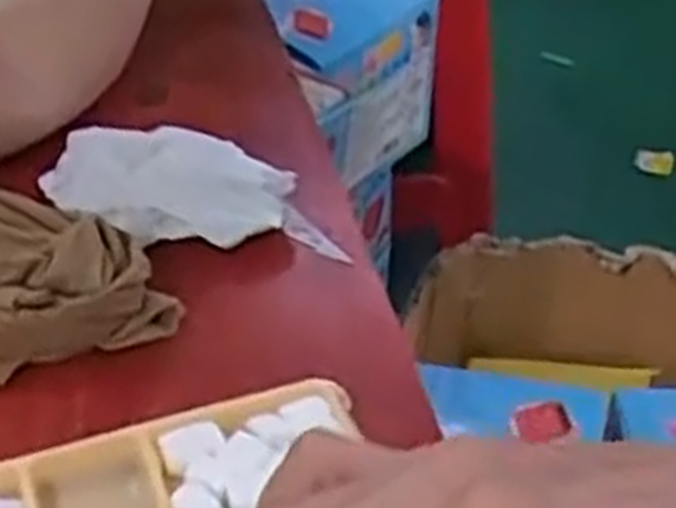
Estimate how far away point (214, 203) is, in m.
0.416
